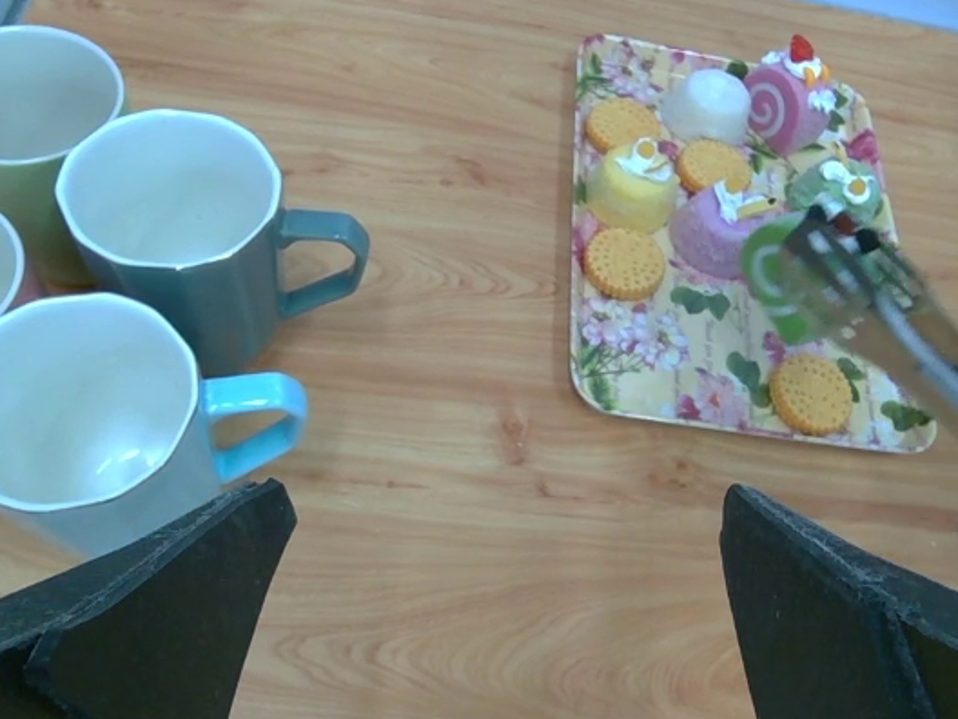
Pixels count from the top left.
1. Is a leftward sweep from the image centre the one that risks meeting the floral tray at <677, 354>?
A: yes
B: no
B
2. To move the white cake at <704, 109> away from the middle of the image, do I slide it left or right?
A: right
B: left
A
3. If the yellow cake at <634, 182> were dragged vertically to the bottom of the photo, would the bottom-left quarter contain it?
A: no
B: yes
A
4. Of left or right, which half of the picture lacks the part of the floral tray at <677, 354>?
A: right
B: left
B
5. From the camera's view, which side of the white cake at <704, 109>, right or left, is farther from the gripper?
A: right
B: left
A
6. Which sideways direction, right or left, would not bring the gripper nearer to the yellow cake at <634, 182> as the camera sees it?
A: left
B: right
A
